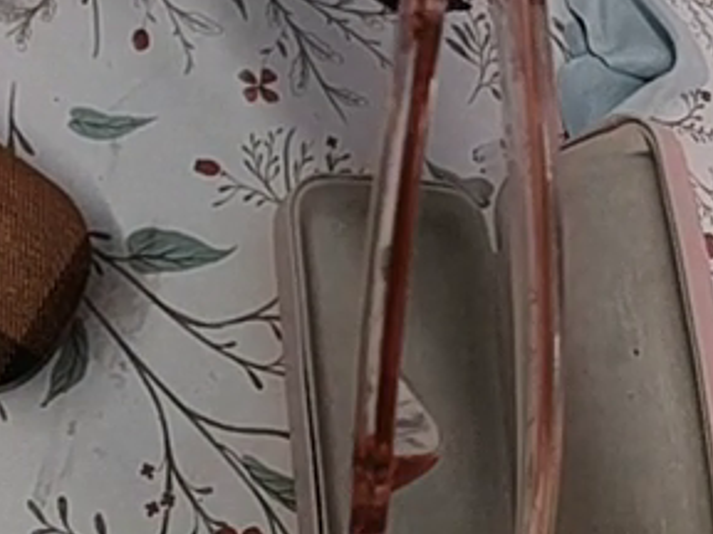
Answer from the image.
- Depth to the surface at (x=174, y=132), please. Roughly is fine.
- 26 centimetres
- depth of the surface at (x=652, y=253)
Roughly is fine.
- 22 centimetres
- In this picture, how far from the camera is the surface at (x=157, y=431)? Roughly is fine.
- 23 centimetres
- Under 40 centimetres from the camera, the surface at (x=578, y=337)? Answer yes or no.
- yes
